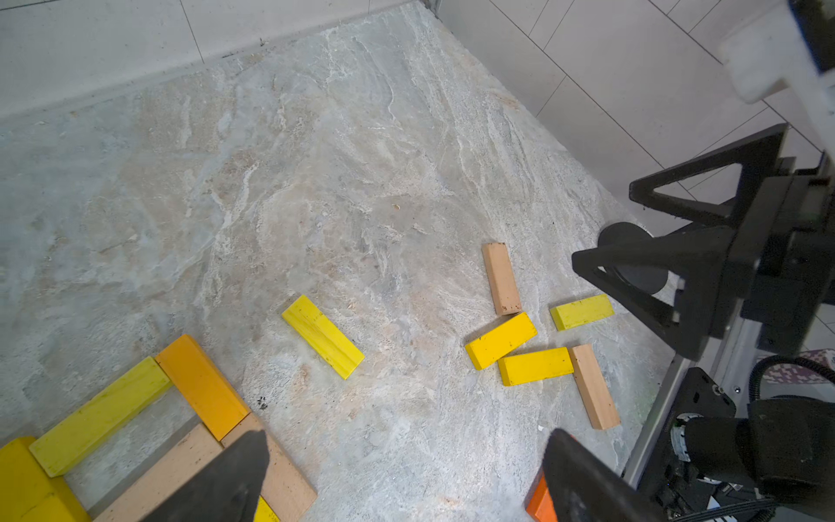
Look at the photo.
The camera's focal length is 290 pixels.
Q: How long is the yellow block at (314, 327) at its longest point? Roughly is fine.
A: It's 9 cm long.
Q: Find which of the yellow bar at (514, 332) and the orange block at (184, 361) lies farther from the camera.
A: Looks like the yellow bar.
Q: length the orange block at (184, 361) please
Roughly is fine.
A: About 9 cm.
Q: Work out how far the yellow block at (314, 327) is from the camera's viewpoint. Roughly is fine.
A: Approximately 29 cm.
